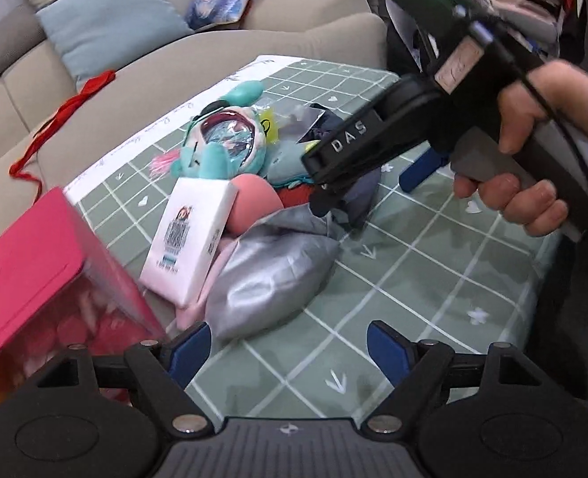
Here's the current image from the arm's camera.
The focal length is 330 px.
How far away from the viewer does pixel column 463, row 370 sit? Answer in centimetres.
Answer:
8.6 centimetres
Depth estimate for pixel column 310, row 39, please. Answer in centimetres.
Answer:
73.5 centimetres
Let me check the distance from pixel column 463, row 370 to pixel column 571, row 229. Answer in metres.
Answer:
0.114 metres
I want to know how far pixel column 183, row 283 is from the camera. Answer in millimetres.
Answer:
232 millimetres
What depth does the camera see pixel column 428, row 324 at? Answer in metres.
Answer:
0.205 metres
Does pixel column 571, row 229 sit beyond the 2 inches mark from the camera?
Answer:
yes
